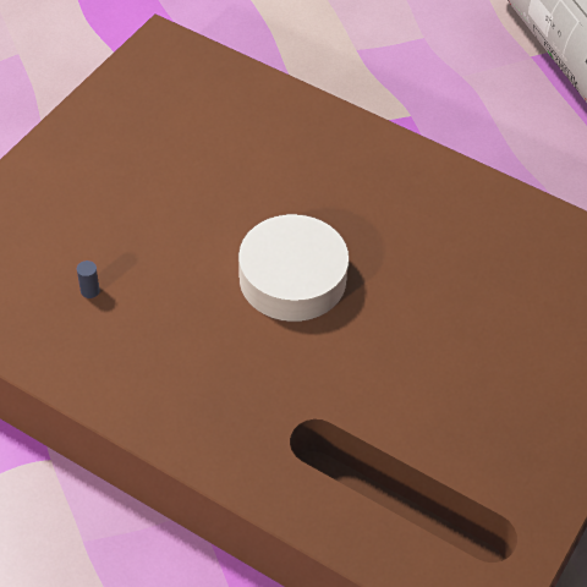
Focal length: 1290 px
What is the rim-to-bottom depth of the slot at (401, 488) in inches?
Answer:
0.7 inches
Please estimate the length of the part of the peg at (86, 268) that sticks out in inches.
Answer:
0.4 inches
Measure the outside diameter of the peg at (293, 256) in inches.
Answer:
1.3 inches
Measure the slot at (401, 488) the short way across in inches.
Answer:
0.6 inches
